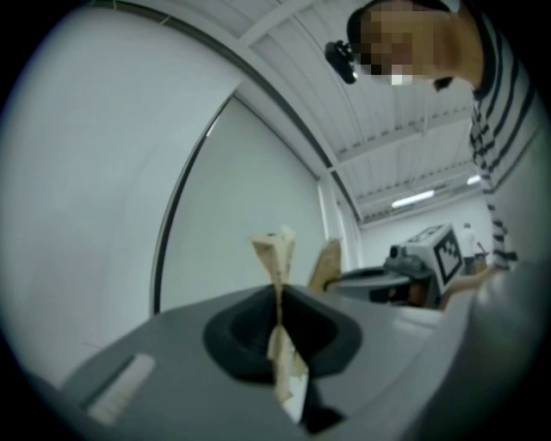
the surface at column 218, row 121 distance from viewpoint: 629 mm
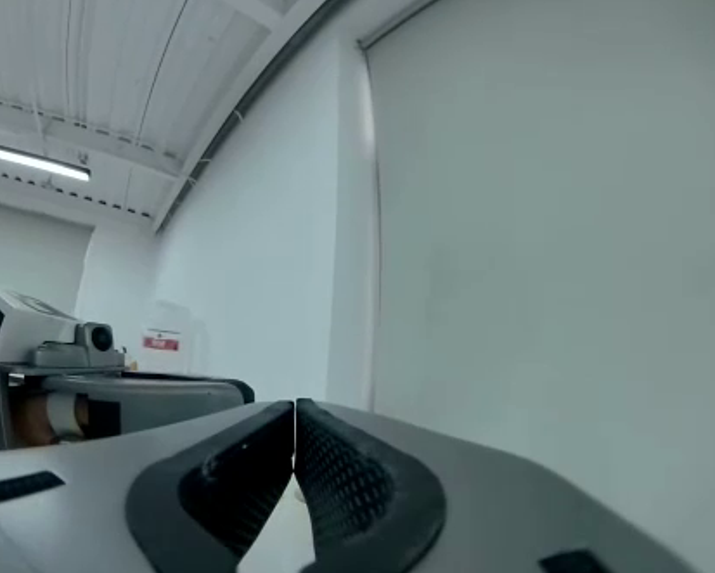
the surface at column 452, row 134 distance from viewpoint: 666 mm
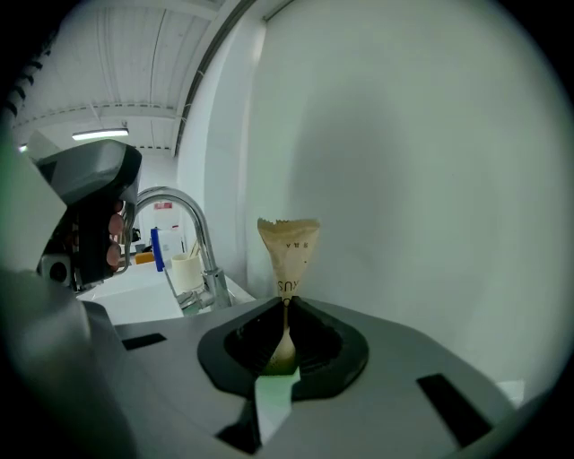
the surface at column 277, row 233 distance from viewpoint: 108 mm
